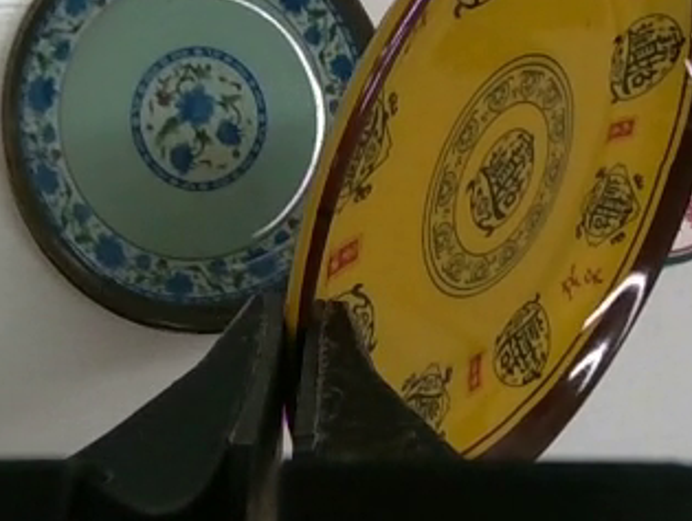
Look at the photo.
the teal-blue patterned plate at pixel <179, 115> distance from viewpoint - 31.8 centimetres
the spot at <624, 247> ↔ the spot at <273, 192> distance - 15.6 centimetres
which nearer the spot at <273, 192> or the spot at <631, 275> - the spot at <631, 275>
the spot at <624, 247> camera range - 22.3 centimetres
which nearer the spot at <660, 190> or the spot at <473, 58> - the spot at <473, 58>
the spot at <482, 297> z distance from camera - 19.9 centimetres
